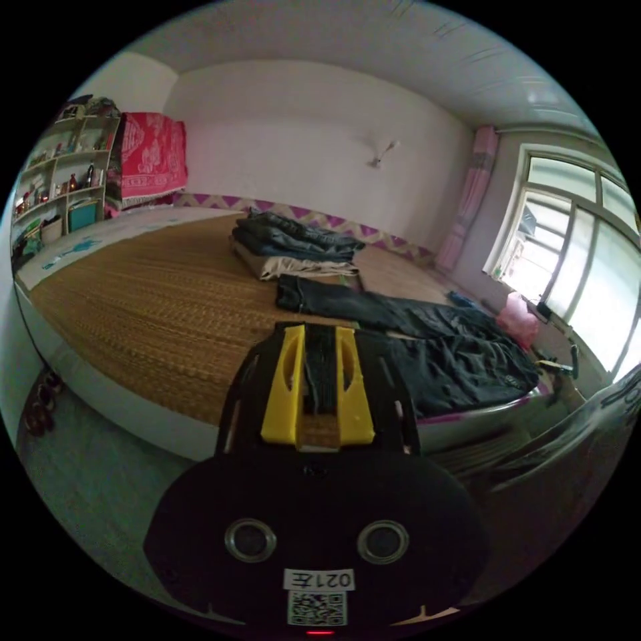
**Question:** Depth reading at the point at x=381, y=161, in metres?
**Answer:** 1.76 metres.

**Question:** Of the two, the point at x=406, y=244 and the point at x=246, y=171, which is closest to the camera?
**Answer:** The point at x=246, y=171.

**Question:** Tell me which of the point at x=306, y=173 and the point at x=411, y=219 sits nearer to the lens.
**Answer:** The point at x=306, y=173.

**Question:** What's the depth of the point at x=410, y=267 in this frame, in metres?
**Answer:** 1.76 metres.

